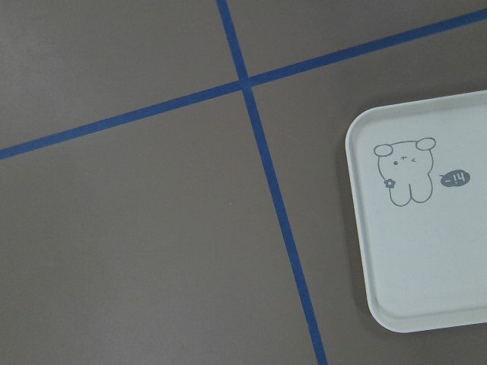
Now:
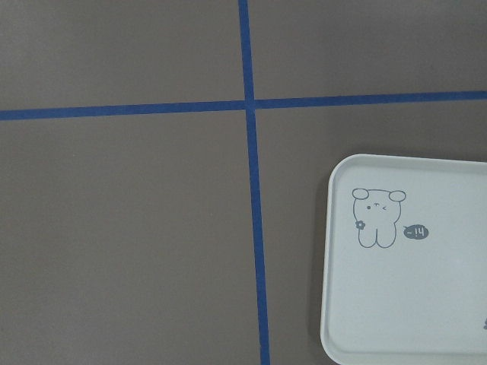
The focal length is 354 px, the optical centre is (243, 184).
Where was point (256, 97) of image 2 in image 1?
[249, 74]
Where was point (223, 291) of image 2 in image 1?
[258, 277]
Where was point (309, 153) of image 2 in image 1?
[318, 119]
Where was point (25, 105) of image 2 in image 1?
[33, 136]
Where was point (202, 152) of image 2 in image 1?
[207, 143]
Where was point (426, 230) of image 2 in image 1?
[467, 174]
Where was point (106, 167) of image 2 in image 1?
[119, 179]
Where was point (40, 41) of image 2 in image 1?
[32, 71]
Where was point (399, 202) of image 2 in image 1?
[429, 150]
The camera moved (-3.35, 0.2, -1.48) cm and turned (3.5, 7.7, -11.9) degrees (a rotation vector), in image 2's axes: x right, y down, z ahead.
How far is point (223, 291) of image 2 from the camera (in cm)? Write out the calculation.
Same point in image 1: (258, 277)
Lens distortion: small
Without the rotation = (258, 277) rotated by (-3.5, -7.7, 11.9) degrees = (188, 297)
Disparity in x = 188 - 223 = -35 px
Pixels from centre = 188 - 243 = -55 px
Depth = (focal length * move right - pixels from centre * move ahead) / disparity = (354 * (-3.35) - (-55) * (-1.48)) / (-35) = (-1185.9 - 81.4) / (-35) = -1267.3 / (-35) = 36.2 cm
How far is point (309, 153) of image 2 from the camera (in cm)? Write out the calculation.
Same point in image 1: (318, 119)
Lens distortion: small
Without the rotation = (318, 119) rotated by (-3.5, -7.7, 11.9) degrees = (278, 154)
Disparity in x = 278 - 309 = -31 px
Pixels from centre = 278 - 243 = 35 px
Depth = (focal length * move right - pixels from centre * move ahead) / disparity = (354 * (-3.35) - 35 * (-1.48)) / (-31) = (-1185.9 - (-51.8)) / (-31) = -1134.1 / (-31) = 36.6 cm
